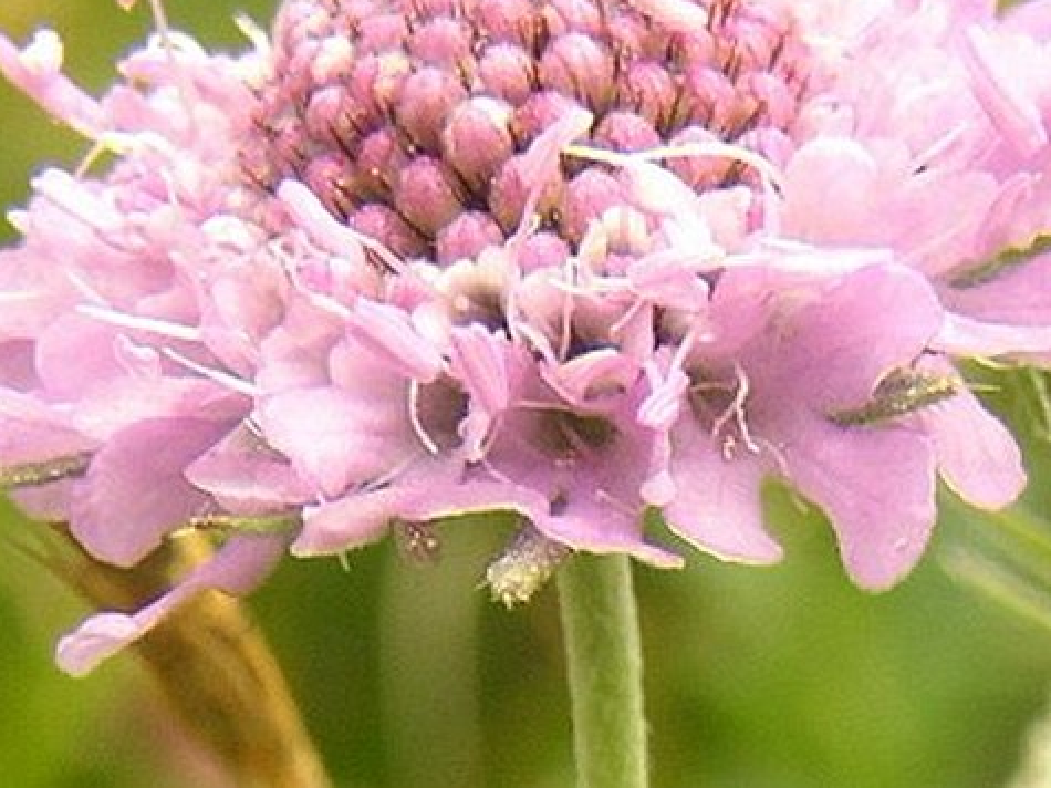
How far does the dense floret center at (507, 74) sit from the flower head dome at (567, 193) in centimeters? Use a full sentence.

Measured point to point, the flower head dome at (567, 193) and the dense floret center at (507, 74) are 0.4 cm apart.

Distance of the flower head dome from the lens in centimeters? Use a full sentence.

The depth at the flower head dome is 12.0 cm.

